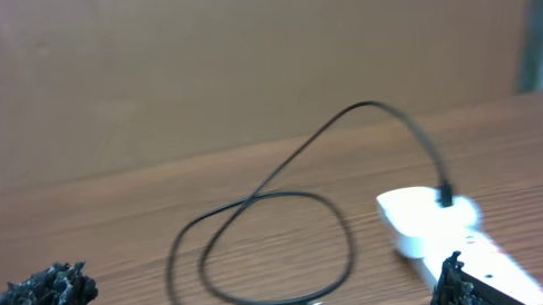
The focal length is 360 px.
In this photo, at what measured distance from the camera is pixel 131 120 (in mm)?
601

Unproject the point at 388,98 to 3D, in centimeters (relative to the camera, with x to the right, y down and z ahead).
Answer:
(20.1, -9.3, 62.7)

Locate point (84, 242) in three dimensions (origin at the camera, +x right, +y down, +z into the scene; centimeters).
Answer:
(-23.7, 11.4, 44.9)

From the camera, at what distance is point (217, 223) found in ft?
1.438

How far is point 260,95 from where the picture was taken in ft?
1.982

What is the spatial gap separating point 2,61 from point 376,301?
2.035 feet

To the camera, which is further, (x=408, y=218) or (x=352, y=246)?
(x=352, y=246)

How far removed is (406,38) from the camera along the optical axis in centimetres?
58.9

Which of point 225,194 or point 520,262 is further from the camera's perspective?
point 225,194

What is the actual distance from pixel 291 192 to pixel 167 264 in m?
0.179

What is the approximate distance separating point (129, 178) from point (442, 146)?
19.21 inches

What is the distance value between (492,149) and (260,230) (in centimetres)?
33.4

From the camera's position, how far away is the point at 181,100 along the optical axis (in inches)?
23.46

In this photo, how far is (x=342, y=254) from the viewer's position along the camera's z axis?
359mm

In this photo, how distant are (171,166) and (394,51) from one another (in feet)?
1.363

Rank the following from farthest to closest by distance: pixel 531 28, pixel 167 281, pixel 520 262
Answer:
pixel 531 28 > pixel 167 281 > pixel 520 262

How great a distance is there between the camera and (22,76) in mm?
557

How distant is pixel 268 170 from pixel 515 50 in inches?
18.34

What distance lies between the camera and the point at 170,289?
13.84 inches

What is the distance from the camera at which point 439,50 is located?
0.602 m

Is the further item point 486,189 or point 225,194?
point 225,194

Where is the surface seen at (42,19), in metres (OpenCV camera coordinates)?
(-0.343, -0.200, 0.528)

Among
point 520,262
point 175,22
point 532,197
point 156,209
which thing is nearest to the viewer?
point 520,262
